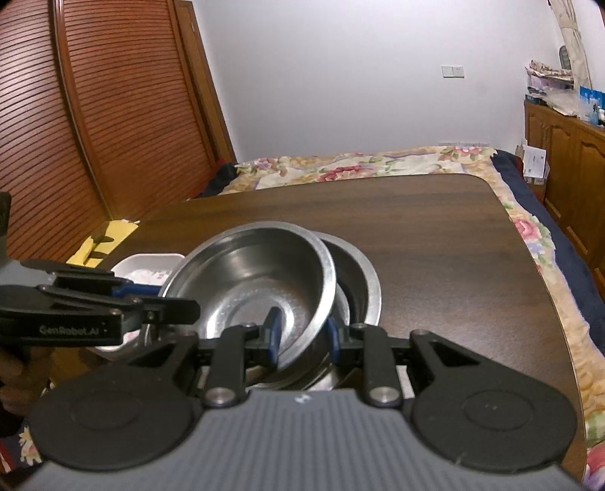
**Question:** For this image, is the point at <482, 212> less than 40 cm away from the camera? (yes/no)
**Answer:** yes

**Question:** Tell me how far into the scene the point at <213, 89> sits, measured from the camera.
**Answer:** 209.9 cm

**Question:** The point at <139, 309> is how far from the camera?
**Answer:** 14.8 cm

**Question:** How far is the point at <139, 309> located from the point at <194, 238>?
**Answer:** 28.9 cm

**Question:** Where along the depth axis is the point at <478, 152>, counting from the camera?
**Answer:** 113.8 cm

